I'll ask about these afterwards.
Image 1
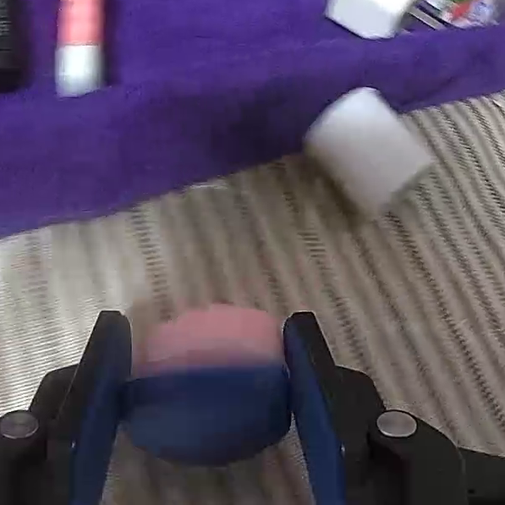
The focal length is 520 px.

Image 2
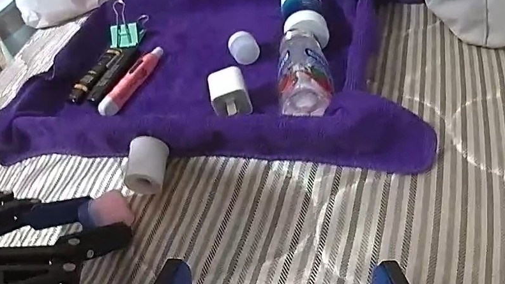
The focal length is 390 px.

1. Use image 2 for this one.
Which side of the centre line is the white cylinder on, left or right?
left
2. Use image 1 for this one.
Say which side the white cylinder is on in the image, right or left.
right
